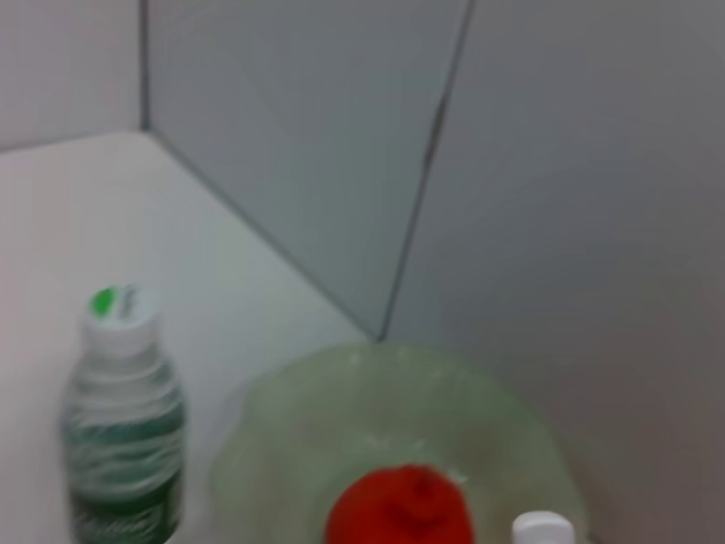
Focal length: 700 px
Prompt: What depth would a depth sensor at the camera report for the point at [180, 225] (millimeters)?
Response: The point at [180, 225] has a depth from the camera of 658 millimeters.

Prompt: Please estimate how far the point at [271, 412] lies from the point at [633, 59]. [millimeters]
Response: Measured point to point, the point at [271, 412] and the point at [633, 59] are 285 millimeters apart.

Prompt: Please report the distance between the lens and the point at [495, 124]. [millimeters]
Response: The distance between the lens and the point at [495, 124] is 420 millimeters.

